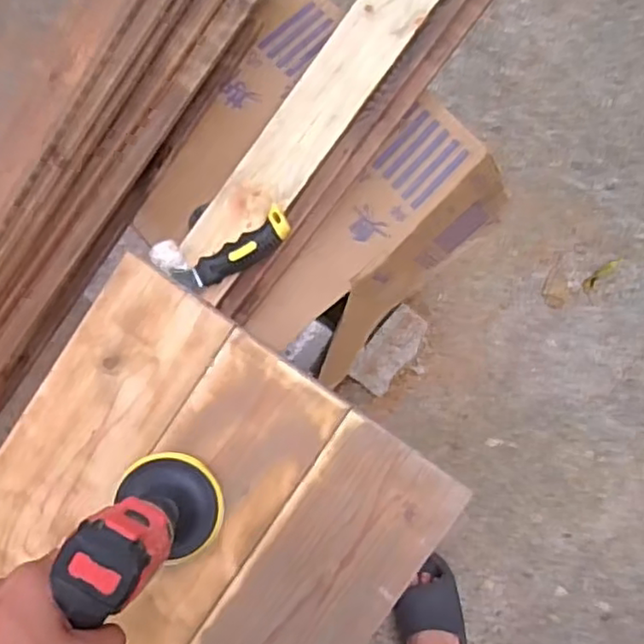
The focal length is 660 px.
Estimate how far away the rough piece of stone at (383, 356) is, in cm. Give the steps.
Edges: (419, 314), (359, 385)
Actual span ≈ 18.2 cm
Span in the image = sqrt((419 - 359)^2 + (385 - 314)^2) = 93 px
Distance = focal length * actual span / span in the image = 660 * 18.2 / 93 = 129.2 cm
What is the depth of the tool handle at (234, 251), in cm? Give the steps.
Edges: (181, 284), (287, 218)
Actual span ≈ 14.3 cm
Span in the image = sqrt((287 - 181)^2 + (284 - 218)^2) = 125 px
Distance = focal length * actual span / span in the image = 660 * 14.3 / 125 = 75.5 cm
